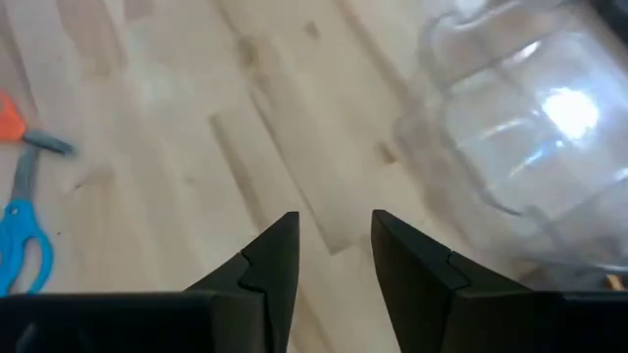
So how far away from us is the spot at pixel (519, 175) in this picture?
277 mm
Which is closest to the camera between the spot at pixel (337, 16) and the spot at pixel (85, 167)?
the spot at pixel (85, 167)
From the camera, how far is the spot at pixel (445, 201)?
268 mm
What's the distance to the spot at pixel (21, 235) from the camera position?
243 mm
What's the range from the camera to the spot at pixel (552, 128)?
291 mm
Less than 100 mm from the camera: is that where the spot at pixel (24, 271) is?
nope
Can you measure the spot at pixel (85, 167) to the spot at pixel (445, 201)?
304 mm
